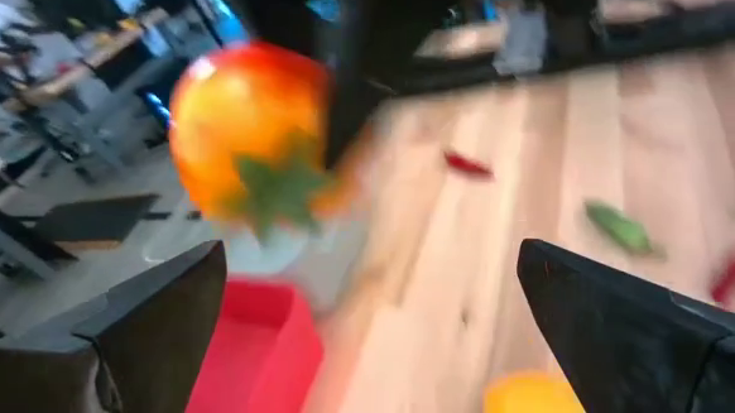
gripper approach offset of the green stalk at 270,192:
3.6 centimeters
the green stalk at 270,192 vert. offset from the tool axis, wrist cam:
0.6 centimeters up
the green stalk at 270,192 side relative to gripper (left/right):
Left
